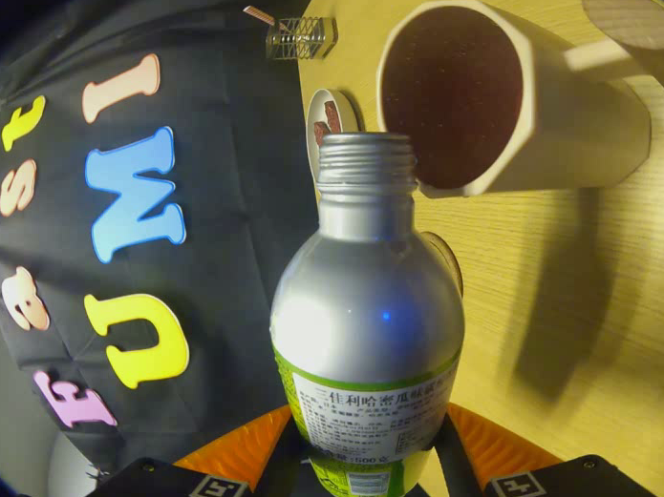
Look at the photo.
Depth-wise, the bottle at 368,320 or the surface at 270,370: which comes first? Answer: The bottle at 368,320 is in front.
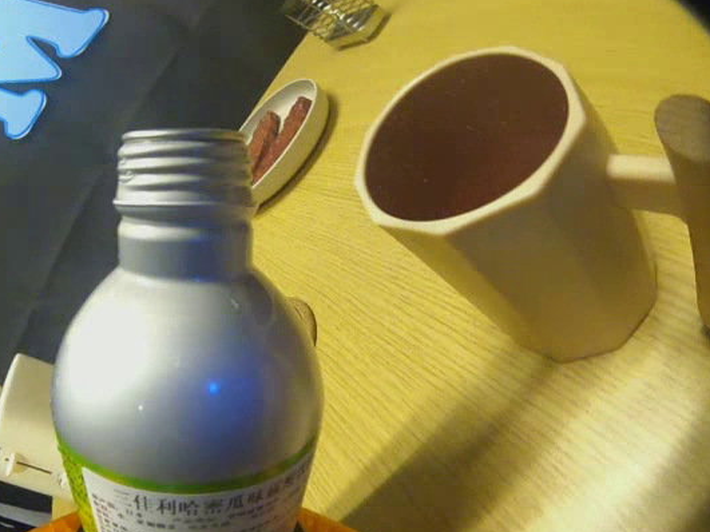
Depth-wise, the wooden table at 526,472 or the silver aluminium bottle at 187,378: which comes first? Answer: The silver aluminium bottle is in front.
